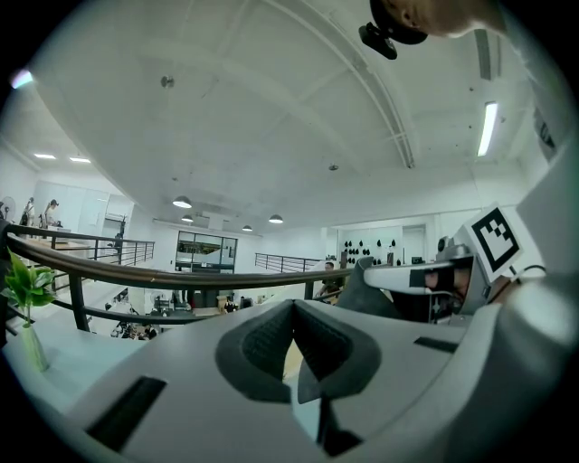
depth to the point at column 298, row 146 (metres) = 2.86
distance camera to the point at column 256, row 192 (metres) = 4.97
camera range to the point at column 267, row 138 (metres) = 2.68
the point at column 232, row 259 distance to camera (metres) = 7.19
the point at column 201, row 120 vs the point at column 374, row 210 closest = point at column 201, row 120
